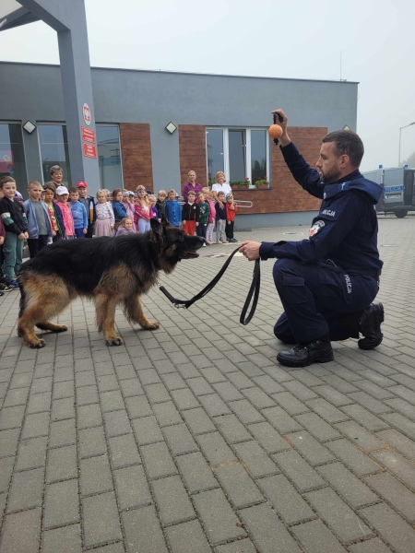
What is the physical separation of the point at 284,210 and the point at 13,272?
1346cm

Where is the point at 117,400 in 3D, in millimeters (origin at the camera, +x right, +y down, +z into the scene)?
(-691, 954, 3105)

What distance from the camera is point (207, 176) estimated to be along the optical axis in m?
17.5

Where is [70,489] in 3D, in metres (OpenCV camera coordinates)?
(-0.71, 1.11, 2.11)

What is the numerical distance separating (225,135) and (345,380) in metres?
16.1

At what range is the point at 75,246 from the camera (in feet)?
14.9

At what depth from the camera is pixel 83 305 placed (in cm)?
626

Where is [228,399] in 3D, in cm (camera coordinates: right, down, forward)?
(16, 93, 304)

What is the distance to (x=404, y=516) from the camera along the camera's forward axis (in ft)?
6.08

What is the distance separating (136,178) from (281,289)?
13.7 metres

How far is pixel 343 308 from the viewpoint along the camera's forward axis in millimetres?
3676

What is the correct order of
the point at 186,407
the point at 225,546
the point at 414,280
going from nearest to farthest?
1. the point at 225,546
2. the point at 186,407
3. the point at 414,280

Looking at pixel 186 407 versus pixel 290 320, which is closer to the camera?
pixel 186 407

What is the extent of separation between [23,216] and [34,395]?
216 inches

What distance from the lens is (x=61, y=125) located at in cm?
1538

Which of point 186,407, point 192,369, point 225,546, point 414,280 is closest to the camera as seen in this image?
point 225,546

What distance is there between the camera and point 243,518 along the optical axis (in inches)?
73.9

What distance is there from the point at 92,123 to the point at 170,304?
8421 mm

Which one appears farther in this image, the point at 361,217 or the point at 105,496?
the point at 361,217

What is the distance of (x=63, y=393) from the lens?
10.7 ft

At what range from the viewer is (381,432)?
8.30 ft

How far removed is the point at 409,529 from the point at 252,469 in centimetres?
78

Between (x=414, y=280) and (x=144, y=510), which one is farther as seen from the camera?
(x=414, y=280)
